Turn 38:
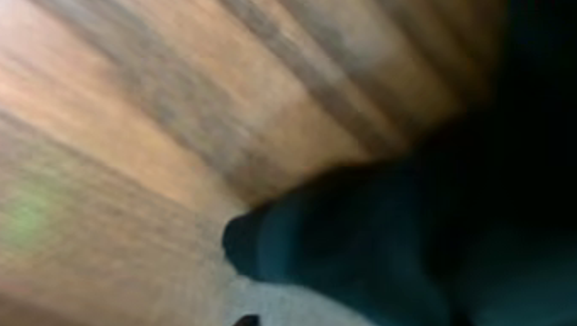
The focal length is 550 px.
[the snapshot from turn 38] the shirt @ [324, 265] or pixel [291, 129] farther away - The shirt @ [324, 265]
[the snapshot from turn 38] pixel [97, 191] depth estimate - 12cm
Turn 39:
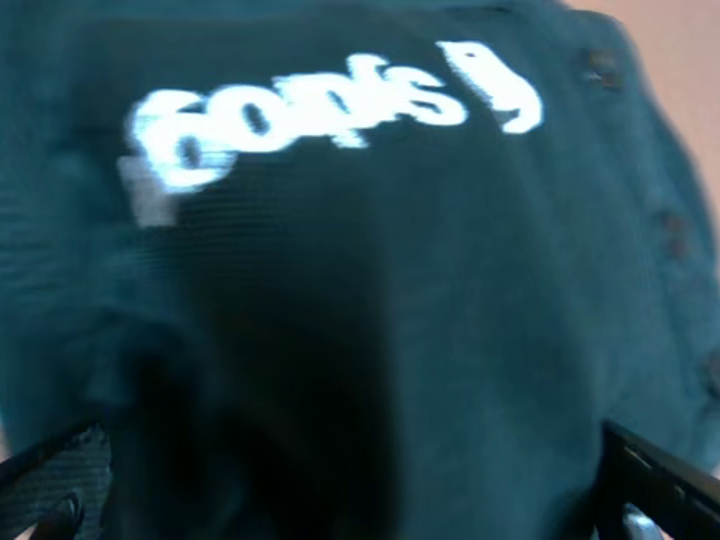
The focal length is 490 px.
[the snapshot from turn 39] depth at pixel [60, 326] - 9cm
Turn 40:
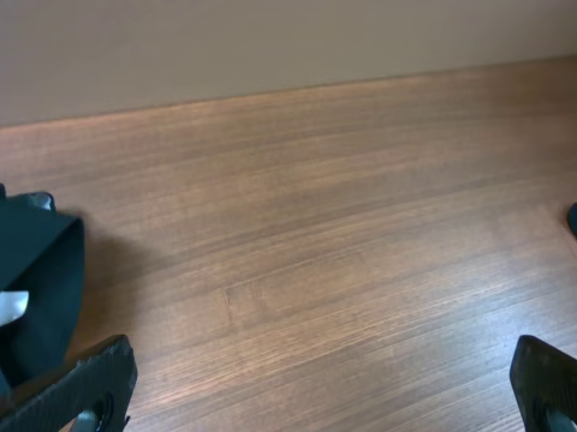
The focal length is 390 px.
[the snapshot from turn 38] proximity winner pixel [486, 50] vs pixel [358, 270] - Pixel [486, 50]
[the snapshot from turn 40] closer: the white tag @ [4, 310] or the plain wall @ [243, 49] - The white tag
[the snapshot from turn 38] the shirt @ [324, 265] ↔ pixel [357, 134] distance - 4cm
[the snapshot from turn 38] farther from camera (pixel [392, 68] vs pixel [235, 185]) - Pixel [235, 185]
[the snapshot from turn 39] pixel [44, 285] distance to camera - 9cm
